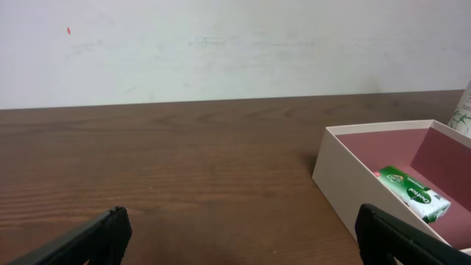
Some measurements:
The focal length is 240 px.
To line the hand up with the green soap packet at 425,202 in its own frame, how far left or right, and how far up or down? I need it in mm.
228 right, then 130 down
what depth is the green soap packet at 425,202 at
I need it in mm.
286
